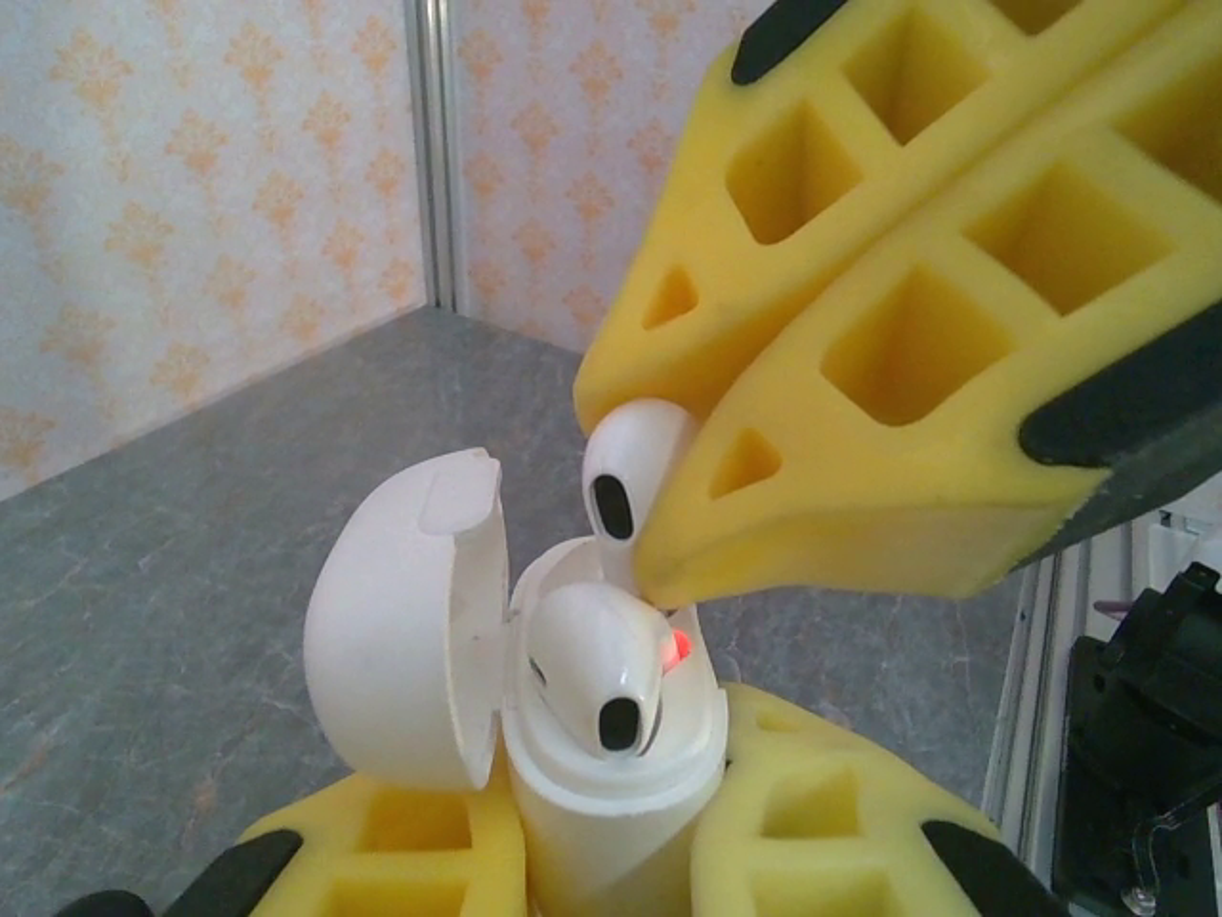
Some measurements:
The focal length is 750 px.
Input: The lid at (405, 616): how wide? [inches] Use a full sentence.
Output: The physical width of the lid at (405, 616) comes out to 0.7 in.
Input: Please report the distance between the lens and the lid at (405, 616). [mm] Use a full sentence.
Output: The lid at (405, 616) lies at roughly 59 mm from the camera.
